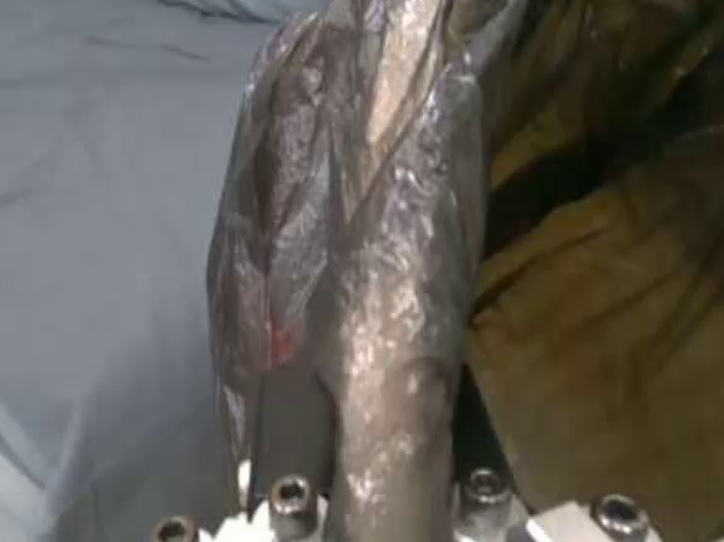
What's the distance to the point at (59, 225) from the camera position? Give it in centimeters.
I'd say 45.2 cm.
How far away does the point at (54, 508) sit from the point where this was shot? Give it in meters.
I'd say 0.324 m.
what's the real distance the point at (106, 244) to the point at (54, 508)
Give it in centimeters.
That's roughly 16.2 cm.
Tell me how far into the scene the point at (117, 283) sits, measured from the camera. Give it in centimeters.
About 40.6 cm from the camera.
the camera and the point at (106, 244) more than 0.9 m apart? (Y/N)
N.
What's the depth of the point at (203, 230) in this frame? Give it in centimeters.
Looks like 46.4 cm.
